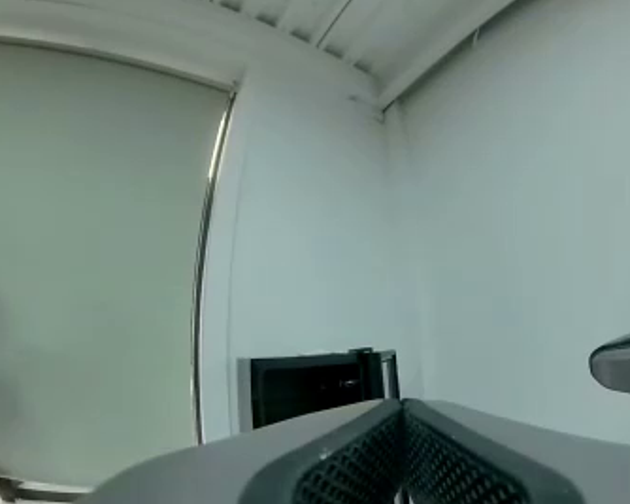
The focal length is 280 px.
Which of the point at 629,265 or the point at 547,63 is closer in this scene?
the point at 629,265

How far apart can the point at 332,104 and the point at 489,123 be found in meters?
1.096

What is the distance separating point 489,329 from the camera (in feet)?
3.510

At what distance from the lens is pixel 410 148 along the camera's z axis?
5.848ft

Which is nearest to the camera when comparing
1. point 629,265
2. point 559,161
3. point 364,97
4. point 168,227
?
point 629,265

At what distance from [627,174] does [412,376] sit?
1394 millimetres

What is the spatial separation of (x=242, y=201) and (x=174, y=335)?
0.677 metres

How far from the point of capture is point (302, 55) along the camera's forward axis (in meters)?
1.769

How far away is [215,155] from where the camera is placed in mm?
1520

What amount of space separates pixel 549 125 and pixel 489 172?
1.214 ft

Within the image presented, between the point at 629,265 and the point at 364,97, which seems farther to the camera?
the point at 364,97

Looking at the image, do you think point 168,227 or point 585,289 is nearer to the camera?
point 585,289

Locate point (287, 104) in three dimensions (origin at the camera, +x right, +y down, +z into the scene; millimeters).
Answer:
(-204, -921, 1748)

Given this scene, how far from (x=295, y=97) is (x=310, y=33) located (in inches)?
16.58

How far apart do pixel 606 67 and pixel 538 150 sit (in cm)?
51.3

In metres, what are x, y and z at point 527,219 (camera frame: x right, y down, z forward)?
(0.894, -0.153, 0.991)

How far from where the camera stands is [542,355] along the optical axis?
831 millimetres

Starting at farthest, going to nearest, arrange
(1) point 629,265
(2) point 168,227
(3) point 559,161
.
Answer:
1. (2) point 168,227
2. (3) point 559,161
3. (1) point 629,265

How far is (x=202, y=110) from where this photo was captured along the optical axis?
5.119 ft

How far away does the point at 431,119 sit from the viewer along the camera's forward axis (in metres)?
1.643

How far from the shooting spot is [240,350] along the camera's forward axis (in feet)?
3.911

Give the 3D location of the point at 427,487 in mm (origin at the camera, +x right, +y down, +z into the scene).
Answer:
(34, 83, 76)

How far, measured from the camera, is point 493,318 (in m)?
1.064
